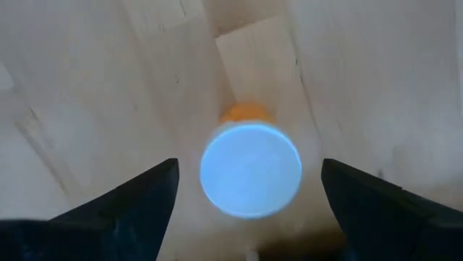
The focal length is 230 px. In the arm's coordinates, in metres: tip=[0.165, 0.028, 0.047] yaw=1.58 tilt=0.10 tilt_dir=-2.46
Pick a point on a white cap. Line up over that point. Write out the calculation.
White cap: at (251, 167)
Going straight down, the gripper lands at: (253, 169)
Offset right in the picture ≈ -0.002 m
Offset up in the picture ≈ 0.002 m
Picture right, in the arm's axes = (cos(yaw), sin(yaw)) = (cos(1.58), sin(1.58)) = (-0.009, 1.000)
Picture up, in the arm's axes = (-sin(yaw), cos(yaw)) = (-1.000, -0.009)
Move = offset right × picture right + offset up × picture up = -0.002 × (-0.009, 1.000) + 0.002 × (-1.000, -0.009) = (-0.002, -0.002) m
Goal = tip + move = (0.165, 0.028) + (-0.002, -0.002) = (0.163, 0.026) m
Length of the move = √((-0.002)² + (-0.002)²) = 0.003 m
Lined up to begin with (within 0.02 m)? 0.003 < 0.02, so yes
